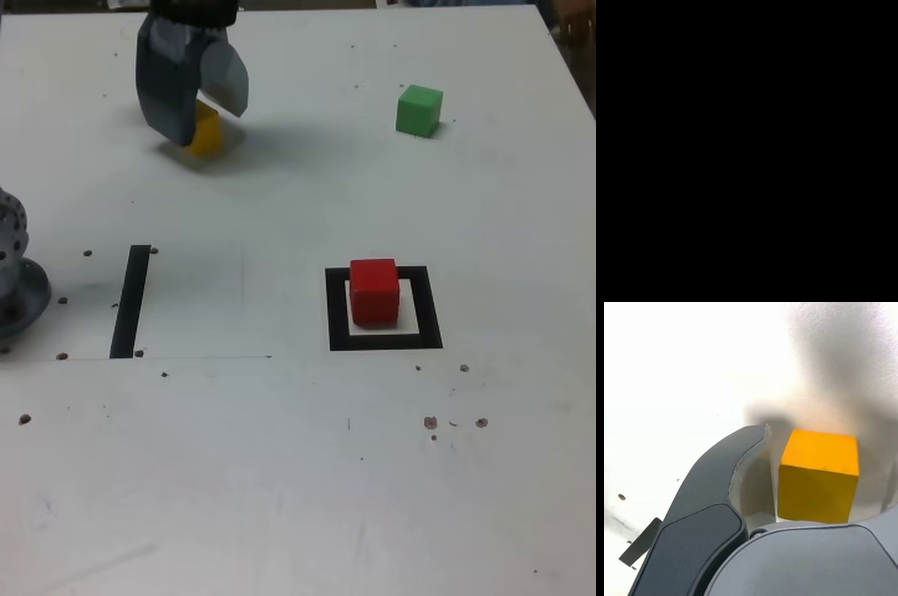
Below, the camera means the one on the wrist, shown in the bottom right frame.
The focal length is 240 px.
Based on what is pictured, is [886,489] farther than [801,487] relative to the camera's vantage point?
Yes

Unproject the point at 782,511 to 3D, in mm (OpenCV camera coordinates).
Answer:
(17, 35, 133)

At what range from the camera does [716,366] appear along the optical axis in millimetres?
150

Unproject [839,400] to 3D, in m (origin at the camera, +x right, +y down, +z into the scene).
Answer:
(0.051, -0.028, 0.135)

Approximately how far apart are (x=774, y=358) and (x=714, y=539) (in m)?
0.106

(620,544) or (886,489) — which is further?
(620,544)

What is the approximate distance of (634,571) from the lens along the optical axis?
35.4 cm

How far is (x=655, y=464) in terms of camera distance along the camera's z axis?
21.8cm

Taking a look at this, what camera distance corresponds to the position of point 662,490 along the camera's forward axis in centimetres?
23.4

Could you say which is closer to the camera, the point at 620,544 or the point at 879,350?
the point at 879,350

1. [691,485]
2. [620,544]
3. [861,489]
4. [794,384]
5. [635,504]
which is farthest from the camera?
[620,544]

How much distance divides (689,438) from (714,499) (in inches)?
4.68

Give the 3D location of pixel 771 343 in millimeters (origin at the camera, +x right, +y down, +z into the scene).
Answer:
(11, -59, 132)

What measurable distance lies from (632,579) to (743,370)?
0.377 metres

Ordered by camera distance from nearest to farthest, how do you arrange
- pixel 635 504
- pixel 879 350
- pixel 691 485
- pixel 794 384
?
pixel 691 485, pixel 879 350, pixel 794 384, pixel 635 504

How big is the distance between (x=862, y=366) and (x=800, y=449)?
0.055m

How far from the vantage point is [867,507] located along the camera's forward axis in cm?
16.6

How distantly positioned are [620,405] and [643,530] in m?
0.160

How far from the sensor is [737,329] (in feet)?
0.440

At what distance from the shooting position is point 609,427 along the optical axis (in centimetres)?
21.3

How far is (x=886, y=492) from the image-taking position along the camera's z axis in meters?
0.155

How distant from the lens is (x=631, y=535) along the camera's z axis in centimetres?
30.0
